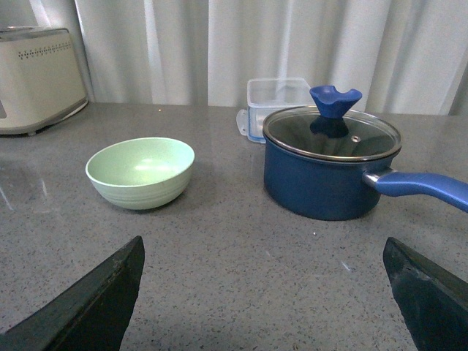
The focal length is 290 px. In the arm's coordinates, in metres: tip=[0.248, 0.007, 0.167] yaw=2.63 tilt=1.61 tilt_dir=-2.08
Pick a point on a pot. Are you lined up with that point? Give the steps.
Pot: at (314, 179)
Spot straight below the gripper: below the picture
Offset right in the picture ≈ 0.077 m
Offset up in the picture ≈ 0.206 m
Picture right, in the arm's axes = (cos(yaw), sin(yaw)) = (cos(2.63), sin(2.63)) = (-0.872, 0.490)
Picture up, in the arm's axes = (-sin(yaw), cos(yaw)) = (-0.490, -0.872)
Move = offset right × picture right + offset up × picture up = 0.077 × (-0.872, 0.490) + 0.206 × (-0.490, -0.872) = (-0.168, -0.142) m
Target = tip + move = (0.248, 0.007) + (-0.168, -0.142) = (0.080, -0.135) m
Distance to move = √((-0.168)² + (-0.142)²) = 0.220 m
Lined up (within 0.02 m)? 0.220 ≥ 0.02, so no
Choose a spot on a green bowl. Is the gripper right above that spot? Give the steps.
Green bowl: at (142, 173)
Spot straight below the gripper: below the picture
Offset right in the picture ≈ -0.147 m
Offset up in the picture ≈ 0.298 m
Picture right, in the arm's axes = (cos(yaw), sin(yaw)) = (cos(2.63), sin(2.63)) = (-0.872, 0.490)
Picture up, in the arm's axes = (-sin(yaw), cos(yaw)) = (-0.490, -0.872)
Move = offset right × picture right + offset up × picture up = -0.147 × (-0.872, 0.490) + 0.298 × (-0.490, -0.872) = (-0.018, -0.332) m
Target = tip + move = (0.248, 0.007) + (-0.018, -0.332) = (0.230, -0.325) m
Distance to move = √((-0.018)² + (-0.332)²) = 0.332 m
Lined up (within 0.02 m)? 0.332 ≥ 0.02, so no
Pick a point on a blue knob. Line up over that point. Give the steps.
Blue knob: at (333, 104)
Spot straight below the gripper: below the picture
Offset right in the picture ≈ 0.103 m
Offset up in the picture ≈ 0.253 m
Picture right, in the arm's axes = (cos(yaw), sin(yaw)) = (cos(2.63), sin(2.63)) = (-0.872, 0.490)
Picture up, in the arm's axes = (-sin(yaw), cos(yaw)) = (-0.490, -0.872)
Move = offset right × picture right + offset up × picture up = 0.103 × (-0.872, 0.490) + 0.253 × (-0.490, -0.872) = (-0.214, -0.170) m
Target = tip + move = (0.248, 0.007) + (-0.214, -0.170) = (0.034, -0.163) m
Distance to move = √((-0.214)² + (-0.170)²) = 0.273 m
Lined up to begin with (within 0.02 m)? 0.273 ≥ 0.02, so no
